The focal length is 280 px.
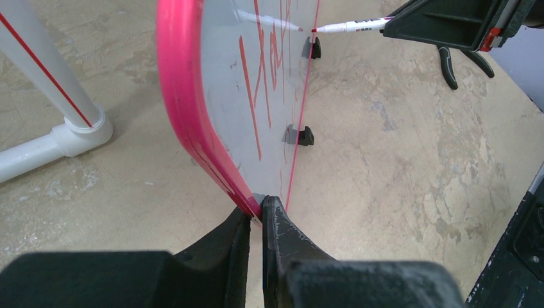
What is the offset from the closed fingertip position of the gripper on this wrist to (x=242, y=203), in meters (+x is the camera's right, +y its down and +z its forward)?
(-0.004, -0.007, -0.047)

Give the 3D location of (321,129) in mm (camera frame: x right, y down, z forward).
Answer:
(64, -39, 392)

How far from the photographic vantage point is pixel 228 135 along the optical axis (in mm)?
81

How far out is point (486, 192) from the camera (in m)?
0.447

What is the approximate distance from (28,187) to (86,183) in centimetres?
4.9

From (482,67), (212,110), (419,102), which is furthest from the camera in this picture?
(482,67)

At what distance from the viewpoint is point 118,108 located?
320 millimetres

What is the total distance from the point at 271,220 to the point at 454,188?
43.2cm

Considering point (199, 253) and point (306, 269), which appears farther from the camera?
point (199, 253)

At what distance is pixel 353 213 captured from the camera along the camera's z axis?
14.37 inches

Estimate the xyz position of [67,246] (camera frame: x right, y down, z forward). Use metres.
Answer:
(-0.204, 0.088, 0.265)

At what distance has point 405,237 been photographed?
1.234 feet

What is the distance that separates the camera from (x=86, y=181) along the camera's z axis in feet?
0.941

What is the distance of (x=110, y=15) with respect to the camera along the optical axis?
1.164 feet

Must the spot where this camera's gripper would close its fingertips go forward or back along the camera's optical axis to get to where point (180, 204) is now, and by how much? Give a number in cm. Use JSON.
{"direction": "forward", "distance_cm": 15.8}

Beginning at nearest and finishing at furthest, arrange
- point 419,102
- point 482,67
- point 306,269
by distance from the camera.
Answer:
point 306,269, point 419,102, point 482,67

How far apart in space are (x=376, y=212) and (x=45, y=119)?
41.2 centimetres

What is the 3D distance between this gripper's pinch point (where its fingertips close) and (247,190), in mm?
47

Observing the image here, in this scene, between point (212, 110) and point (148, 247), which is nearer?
point (212, 110)

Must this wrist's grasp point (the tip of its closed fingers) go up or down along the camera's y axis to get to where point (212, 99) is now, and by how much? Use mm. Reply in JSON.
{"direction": "up", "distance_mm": 38}

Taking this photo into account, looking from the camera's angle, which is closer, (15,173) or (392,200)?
(15,173)

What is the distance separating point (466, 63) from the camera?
542mm

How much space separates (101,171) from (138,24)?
0.203 metres

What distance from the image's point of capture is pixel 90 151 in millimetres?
297

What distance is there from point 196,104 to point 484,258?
0.501m

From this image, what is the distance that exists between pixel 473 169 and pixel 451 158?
0.149 ft

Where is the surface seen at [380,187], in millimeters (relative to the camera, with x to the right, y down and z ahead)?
(148, 44, 390)
